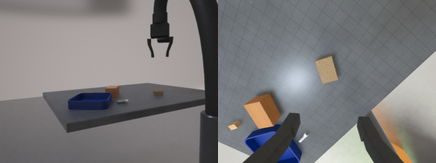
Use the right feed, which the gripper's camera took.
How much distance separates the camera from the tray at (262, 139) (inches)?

About 16.1 in from the camera.

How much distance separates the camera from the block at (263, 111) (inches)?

About 11.7 in from the camera.

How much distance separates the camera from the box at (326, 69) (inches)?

About 10.7 in from the camera.

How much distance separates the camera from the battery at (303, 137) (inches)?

About 14.9 in from the camera.

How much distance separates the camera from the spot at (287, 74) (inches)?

About 12.0 in from the camera.

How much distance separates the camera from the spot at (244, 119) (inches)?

About 14.9 in from the camera.

